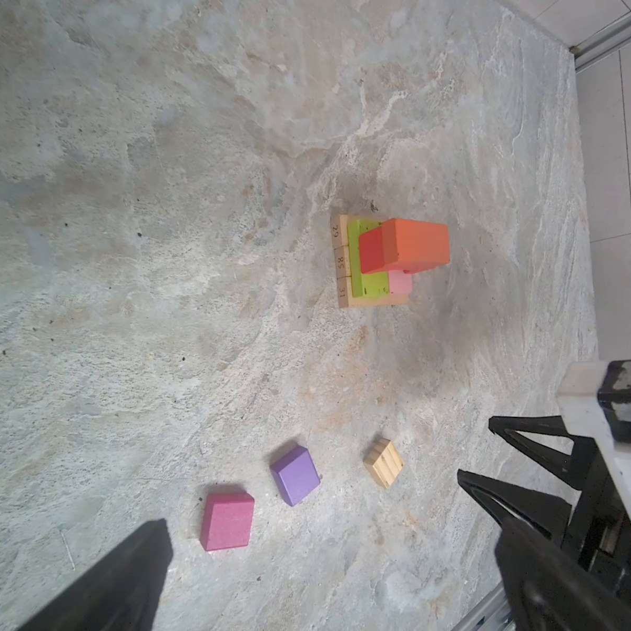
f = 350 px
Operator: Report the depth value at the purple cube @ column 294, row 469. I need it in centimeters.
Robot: Somewhere near 27 centimeters.
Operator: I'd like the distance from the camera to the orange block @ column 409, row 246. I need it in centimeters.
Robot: It's 27 centimeters away.
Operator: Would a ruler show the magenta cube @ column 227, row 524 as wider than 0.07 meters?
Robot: nope
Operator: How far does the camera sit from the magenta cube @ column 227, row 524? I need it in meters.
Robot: Close to 0.24 meters.
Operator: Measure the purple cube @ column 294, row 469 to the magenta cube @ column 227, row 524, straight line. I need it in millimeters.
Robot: About 57 millimeters.
